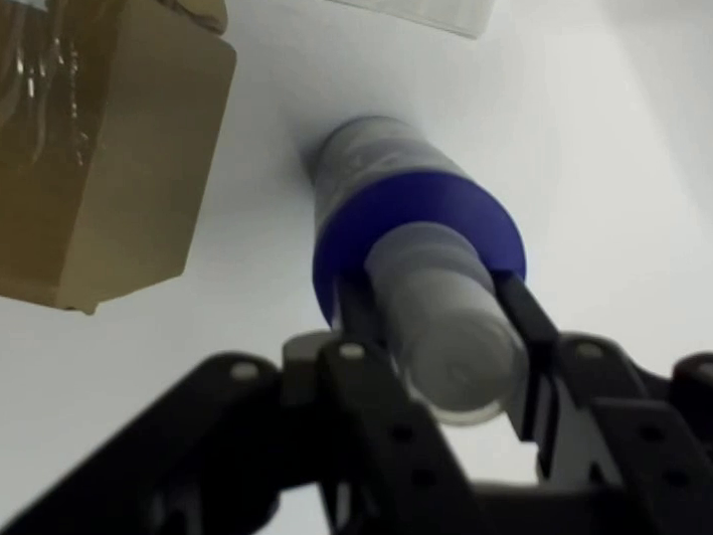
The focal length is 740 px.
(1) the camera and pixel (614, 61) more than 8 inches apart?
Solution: yes
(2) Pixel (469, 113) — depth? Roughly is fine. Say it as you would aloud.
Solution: thirteen inches
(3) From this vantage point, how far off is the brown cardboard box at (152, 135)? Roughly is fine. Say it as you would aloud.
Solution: ten inches
